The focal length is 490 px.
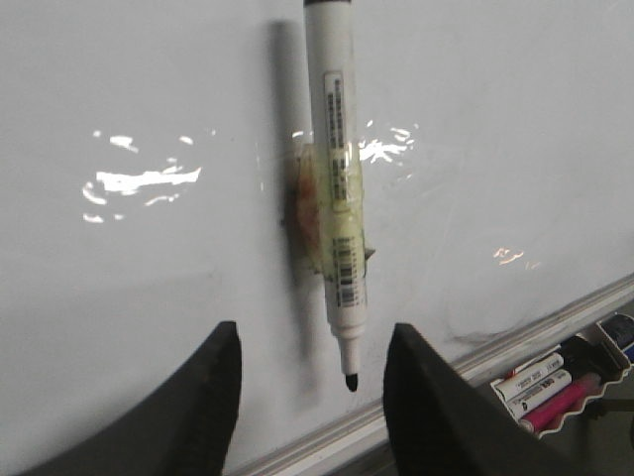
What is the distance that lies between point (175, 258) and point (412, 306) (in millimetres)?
115

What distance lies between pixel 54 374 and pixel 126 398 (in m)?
0.02

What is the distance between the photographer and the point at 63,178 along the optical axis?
0.15 m

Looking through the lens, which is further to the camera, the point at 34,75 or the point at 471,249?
the point at 471,249

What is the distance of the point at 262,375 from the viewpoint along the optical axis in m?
0.19

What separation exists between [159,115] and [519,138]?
186mm

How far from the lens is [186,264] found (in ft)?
0.56

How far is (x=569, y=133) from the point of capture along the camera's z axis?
28.1 cm

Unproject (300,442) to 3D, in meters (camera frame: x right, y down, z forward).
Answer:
(-0.007, 0.092, 0.202)

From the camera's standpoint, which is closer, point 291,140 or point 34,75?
point 34,75

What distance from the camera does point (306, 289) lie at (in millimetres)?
199

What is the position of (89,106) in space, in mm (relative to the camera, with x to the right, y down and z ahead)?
(-70, -34, 152)

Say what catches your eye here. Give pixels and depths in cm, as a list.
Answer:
- marker [337,189]: 16.5 cm

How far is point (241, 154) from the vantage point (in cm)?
17.8

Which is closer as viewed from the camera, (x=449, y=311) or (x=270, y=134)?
(x=270, y=134)

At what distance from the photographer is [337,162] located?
163 mm

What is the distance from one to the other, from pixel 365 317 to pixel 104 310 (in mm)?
88

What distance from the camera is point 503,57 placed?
246 millimetres
